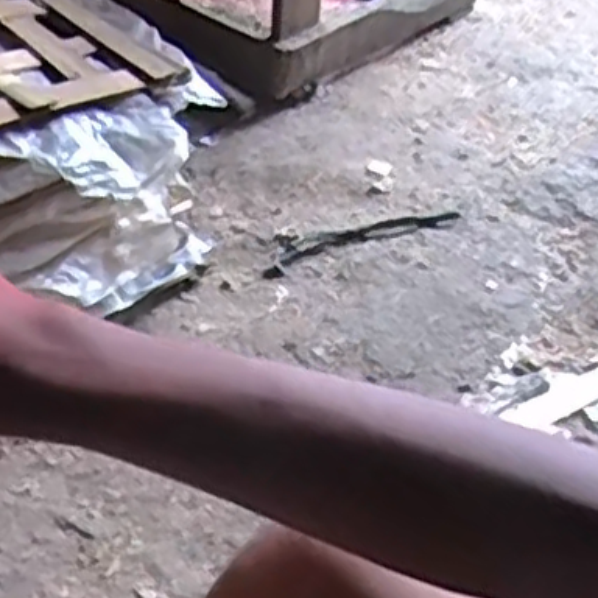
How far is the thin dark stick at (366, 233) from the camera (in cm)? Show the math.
Edges: (263, 271), (459, 212)
Actual size ≈ 23.1 cm
Size in the image = √((459 − 263)² + (271 − 212)²) = 205 px
Focal length ≈ 970 px
Distance from the camera = focal length × actual size ÷ size in the image = 970 × 23.1 ÷ 205 = 109.3 cm
